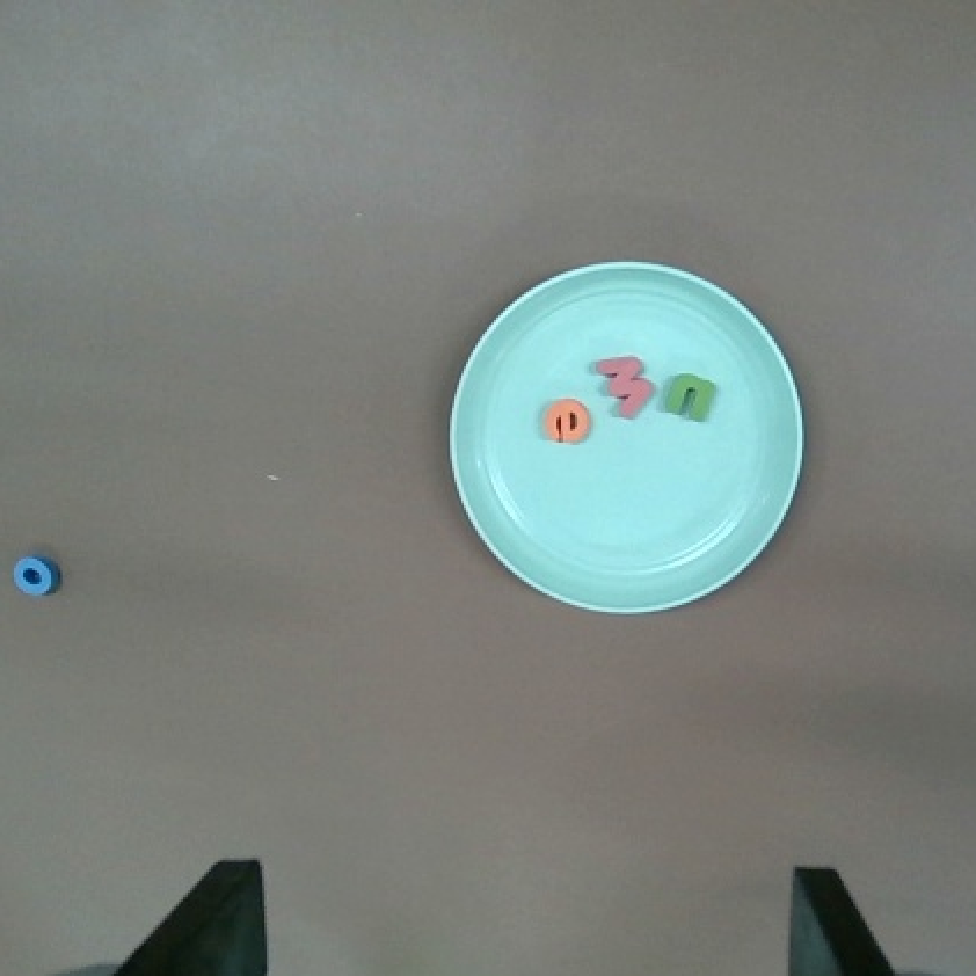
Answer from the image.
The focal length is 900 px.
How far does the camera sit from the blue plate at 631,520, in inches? 21.1
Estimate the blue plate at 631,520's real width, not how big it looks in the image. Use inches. 7.7
